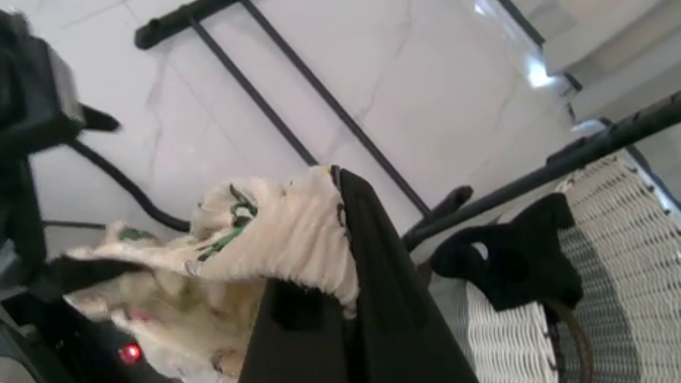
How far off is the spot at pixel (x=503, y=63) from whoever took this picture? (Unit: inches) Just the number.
53.7

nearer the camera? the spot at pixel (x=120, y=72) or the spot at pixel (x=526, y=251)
spot at pixel (x=526, y=251)

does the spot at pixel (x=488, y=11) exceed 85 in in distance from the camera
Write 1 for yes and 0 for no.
0

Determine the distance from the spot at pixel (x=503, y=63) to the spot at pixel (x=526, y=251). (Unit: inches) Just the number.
36.6

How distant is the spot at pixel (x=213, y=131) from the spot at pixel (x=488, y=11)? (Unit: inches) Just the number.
34.9

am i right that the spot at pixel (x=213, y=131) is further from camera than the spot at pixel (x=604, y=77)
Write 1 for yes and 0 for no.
0

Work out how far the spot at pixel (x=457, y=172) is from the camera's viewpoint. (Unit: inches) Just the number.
47.1

